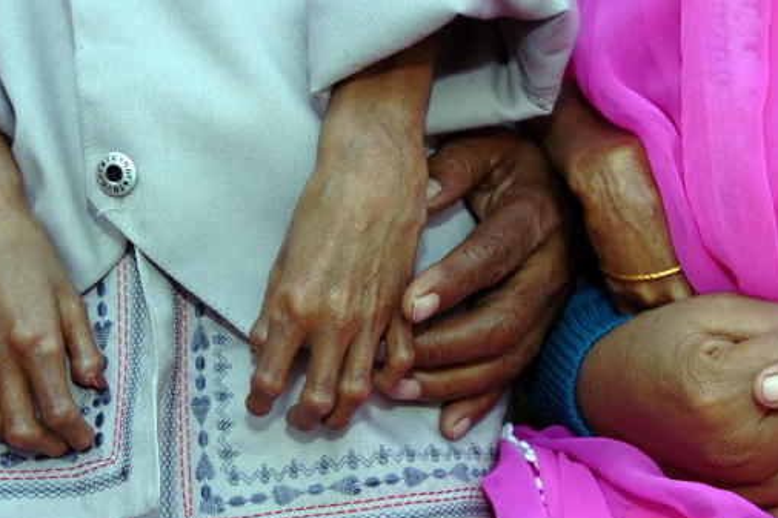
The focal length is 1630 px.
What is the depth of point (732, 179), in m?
0.90
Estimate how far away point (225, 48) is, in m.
0.94
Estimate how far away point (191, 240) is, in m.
0.93
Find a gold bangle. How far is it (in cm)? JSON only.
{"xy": [645, 275], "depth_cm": 97.3}
